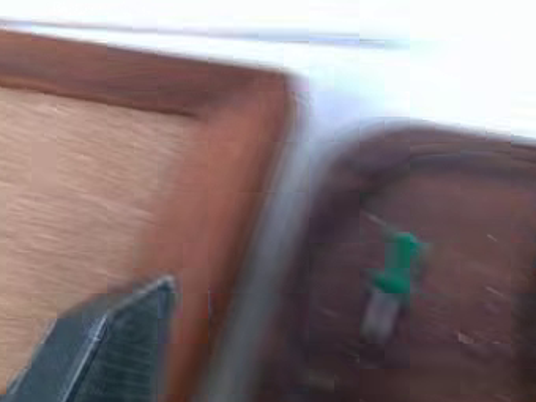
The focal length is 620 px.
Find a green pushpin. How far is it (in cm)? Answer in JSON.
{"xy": [391, 284], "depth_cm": 14.3}
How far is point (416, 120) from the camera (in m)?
0.18
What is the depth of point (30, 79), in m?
0.18
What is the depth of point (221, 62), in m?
0.18
